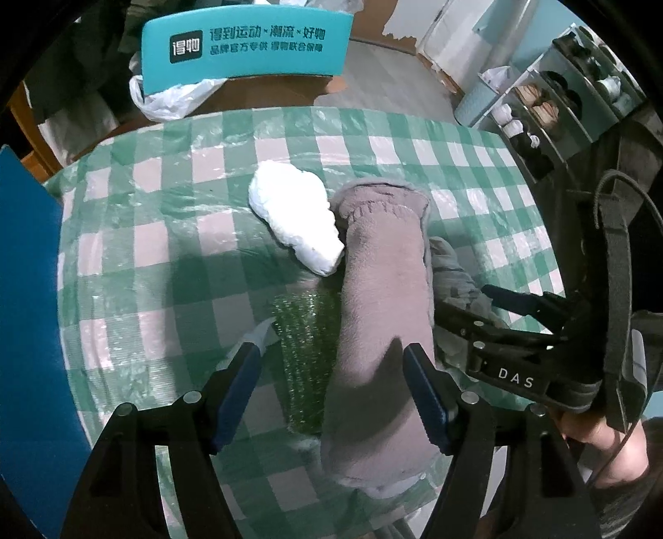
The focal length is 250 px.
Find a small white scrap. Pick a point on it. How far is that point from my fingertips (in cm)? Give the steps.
Where the fingertips would meet: at (329, 345), depth: about 13.1 cm
Small white scrap: at (289, 197), depth: about 17.1 cm
Forward = object depth - fingertip depth = 17.1 - 13.1 = 4.0 cm
Right of the fingertips: about -2.9 cm
Down from the fingertips: about -9.3 cm
Total distance = sqrt(forward^2 + right^2 + down^2) = sqrt(4.0^2 + (-2.9)^2 + (-9.3)^2) = 10.5 cm
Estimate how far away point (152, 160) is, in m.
0.168
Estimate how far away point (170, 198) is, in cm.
17.3
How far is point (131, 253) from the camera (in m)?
0.151
